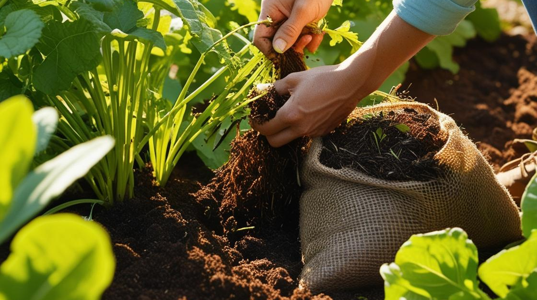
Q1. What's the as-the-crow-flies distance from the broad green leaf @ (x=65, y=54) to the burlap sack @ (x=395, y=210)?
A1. 45.1 centimetres.

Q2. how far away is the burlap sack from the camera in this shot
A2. 108.1 centimetres.

